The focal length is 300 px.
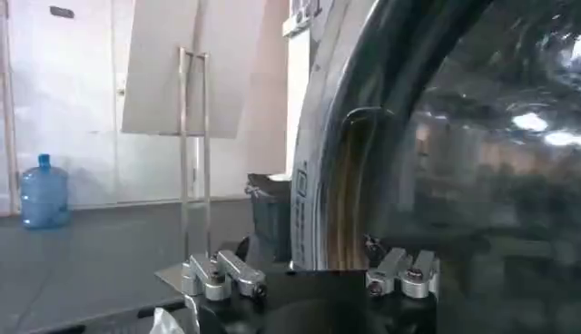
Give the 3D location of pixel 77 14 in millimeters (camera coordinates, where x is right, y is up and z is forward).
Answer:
(-1844, 1352, 2531)

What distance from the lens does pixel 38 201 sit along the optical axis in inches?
84.64

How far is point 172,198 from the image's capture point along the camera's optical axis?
314.1cm

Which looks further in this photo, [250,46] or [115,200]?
[115,200]

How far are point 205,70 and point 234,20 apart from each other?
0.274m

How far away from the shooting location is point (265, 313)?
0.415 feet

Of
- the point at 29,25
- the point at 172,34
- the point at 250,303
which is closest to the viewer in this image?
the point at 250,303

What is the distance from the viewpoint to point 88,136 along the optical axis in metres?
2.682

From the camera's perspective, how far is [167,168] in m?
3.084

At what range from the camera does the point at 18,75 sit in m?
2.364

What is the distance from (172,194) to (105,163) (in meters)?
0.673

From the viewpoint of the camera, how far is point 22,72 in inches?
93.40

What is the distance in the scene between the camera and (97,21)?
261.6 centimetres

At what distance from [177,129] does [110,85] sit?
1953 millimetres

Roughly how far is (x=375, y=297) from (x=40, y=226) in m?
2.789

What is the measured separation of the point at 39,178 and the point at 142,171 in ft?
2.852

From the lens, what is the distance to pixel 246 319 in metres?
0.125

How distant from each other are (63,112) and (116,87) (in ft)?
1.583

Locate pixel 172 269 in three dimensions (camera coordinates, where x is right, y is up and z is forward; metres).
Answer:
(-0.598, -0.469, 1.463)

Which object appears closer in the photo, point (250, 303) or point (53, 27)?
point (250, 303)

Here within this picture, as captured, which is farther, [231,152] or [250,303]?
[231,152]

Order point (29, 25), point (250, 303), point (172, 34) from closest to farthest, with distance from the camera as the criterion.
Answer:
point (250, 303) → point (172, 34) → point (29, 25)

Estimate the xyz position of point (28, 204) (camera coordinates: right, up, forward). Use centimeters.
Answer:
(-191.4, -22.7, 214.2)
